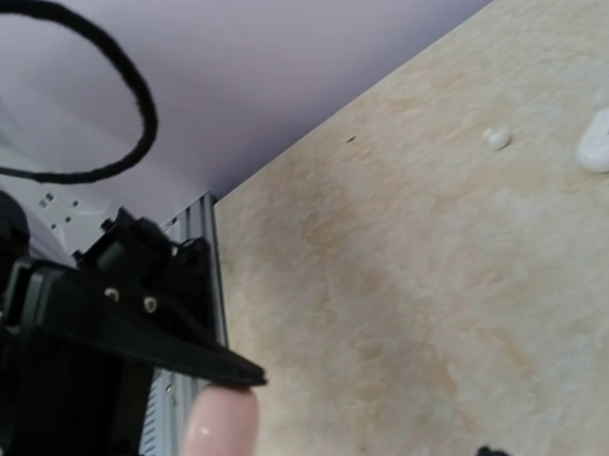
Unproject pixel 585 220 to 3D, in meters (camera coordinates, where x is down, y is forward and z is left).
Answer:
(-0.006, 0.337, -0.218)

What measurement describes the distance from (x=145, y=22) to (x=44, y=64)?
152 mm

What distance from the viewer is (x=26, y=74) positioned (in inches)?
23.71

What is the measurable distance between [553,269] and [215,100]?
20.35 inches

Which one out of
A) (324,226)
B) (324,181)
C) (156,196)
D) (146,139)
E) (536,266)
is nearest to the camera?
(536,266)

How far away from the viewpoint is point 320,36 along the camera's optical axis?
2.170 feet

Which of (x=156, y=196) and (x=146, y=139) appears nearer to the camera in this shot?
(x=146, y=139)

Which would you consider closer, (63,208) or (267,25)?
(63,208)

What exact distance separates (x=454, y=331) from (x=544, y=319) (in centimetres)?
6.8

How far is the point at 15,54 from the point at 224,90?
29.7cm

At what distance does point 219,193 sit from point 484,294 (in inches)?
20.22

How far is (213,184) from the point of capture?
76.8 centimetres

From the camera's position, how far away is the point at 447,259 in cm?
39.8

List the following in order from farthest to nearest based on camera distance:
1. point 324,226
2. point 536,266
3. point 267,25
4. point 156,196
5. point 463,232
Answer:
point 156,196 > point 267,25 > point 324,226 > point 463,232 > point 536,266

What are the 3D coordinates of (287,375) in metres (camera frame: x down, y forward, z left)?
(0.131, 0.422, 0.010)

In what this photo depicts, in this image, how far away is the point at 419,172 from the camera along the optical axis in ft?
1.609

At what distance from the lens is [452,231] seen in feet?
1.360

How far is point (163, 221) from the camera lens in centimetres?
78.9

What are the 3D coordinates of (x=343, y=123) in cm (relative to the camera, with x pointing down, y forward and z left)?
(-14.3, 64.9, -6.0)

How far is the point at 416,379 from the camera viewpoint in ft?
1.131

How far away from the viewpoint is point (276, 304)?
0.493 m

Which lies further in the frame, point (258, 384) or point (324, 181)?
point (324, 181)

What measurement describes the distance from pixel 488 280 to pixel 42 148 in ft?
2.096
